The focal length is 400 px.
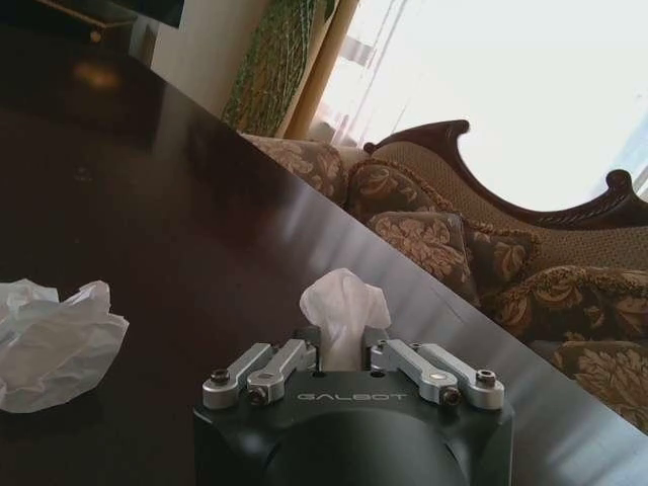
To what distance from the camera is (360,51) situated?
240.0 cm

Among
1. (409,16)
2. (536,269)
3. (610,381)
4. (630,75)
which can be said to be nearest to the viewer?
(610,381)

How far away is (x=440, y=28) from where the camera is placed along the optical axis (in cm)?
205.7

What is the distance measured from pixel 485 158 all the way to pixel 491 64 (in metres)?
0.454

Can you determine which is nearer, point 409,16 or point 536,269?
point 536,269

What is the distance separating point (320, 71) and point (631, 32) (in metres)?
1.541

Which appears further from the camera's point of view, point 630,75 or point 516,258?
point 630,75

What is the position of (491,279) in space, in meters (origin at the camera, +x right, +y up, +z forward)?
(0.549, -0.109, 1.262)

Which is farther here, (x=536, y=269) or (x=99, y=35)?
(x=99, y=35)

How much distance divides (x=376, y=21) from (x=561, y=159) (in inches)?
51.17

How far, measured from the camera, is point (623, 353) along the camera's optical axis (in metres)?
0.971

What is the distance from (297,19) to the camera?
69.50 inches

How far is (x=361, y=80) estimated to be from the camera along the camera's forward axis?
7.906 ft

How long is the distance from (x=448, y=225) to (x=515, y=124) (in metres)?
0.975

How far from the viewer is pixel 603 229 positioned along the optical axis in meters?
1.277

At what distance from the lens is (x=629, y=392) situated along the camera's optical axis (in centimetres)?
90.6

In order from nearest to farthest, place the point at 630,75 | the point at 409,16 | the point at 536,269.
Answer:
the point at 536,269
the point at 630,75
the point at 409,16

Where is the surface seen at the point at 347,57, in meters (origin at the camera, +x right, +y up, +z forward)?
(0.176, 1.179, 2.466)

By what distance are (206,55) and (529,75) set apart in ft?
6.065

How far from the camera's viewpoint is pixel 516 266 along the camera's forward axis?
125.4 cm

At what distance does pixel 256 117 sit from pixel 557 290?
5.129 feet

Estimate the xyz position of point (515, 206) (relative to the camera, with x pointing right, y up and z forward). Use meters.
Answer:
(0.711, 0.144, 1.430)

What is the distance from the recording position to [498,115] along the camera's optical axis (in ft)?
6.394
